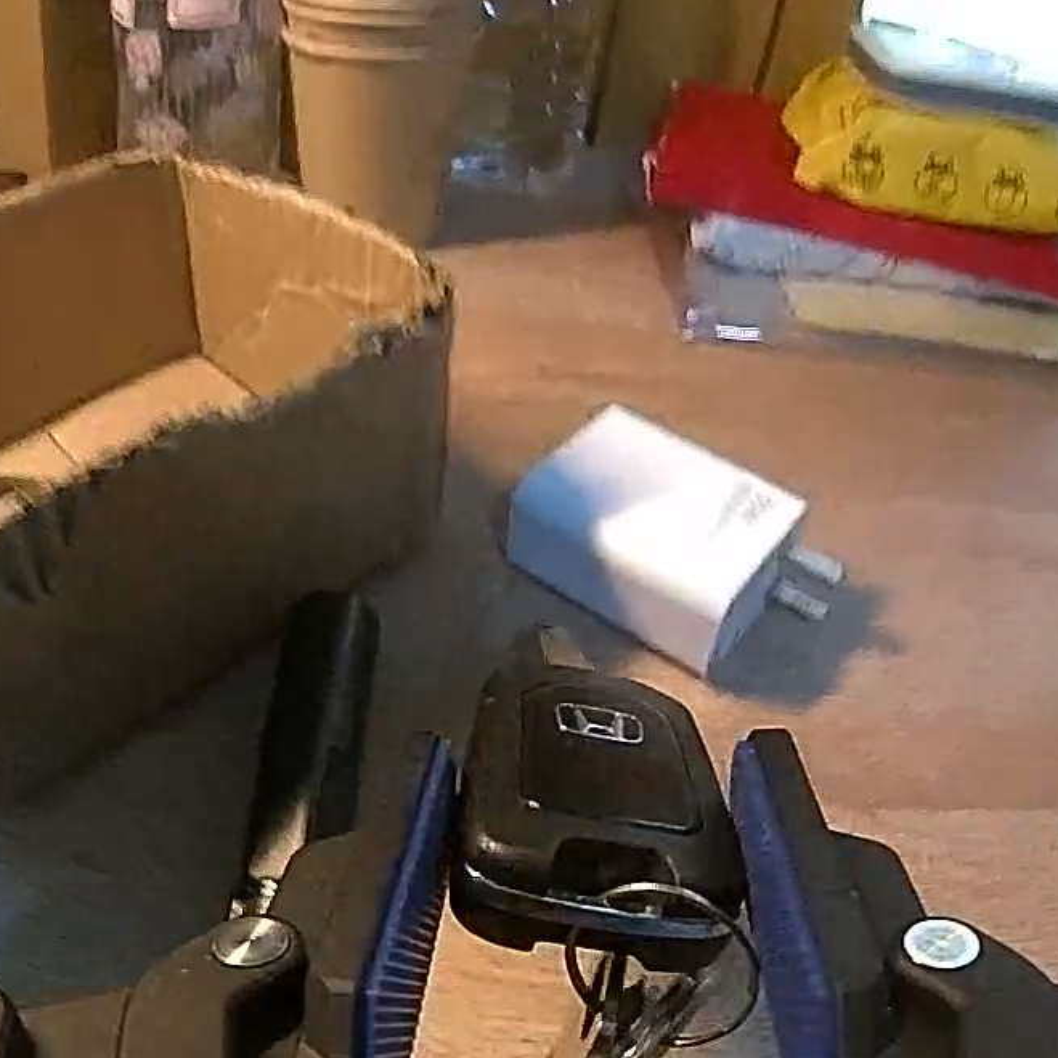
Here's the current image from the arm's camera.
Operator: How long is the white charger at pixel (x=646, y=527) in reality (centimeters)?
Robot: 7.9 cm
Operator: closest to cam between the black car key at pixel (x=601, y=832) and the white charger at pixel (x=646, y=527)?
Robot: the black car key
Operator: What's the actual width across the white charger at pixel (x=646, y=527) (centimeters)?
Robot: 4.7 cm
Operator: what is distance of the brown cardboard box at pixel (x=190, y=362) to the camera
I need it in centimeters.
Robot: 28.0 cm
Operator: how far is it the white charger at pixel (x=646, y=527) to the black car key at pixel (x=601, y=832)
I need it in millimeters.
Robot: 120 mm
